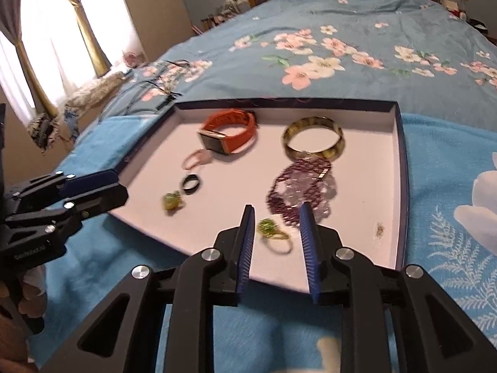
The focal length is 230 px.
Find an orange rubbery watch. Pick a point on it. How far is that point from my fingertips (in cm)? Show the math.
Where the fingertips would meet: pixel (277, 218), depth ≈ 12.9 cm
Orange rubbery watch: pixel (217, 142), depth ≈ 23.9 cm
Ahead = object depth − fingertip depth = 23.9 − 12.9 = 11.0 cm
Right of the fingertips ≈ -6.3 cm
Down from the fingertips ≈ -4.9 cm
Straight-line distance = √(ahead² + right² + down²) = √(11.0² + (-6.3)² + (-4.9)²) = 13.6 cm
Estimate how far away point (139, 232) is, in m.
0.195
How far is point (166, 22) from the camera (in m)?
2.153
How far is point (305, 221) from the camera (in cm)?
10.6
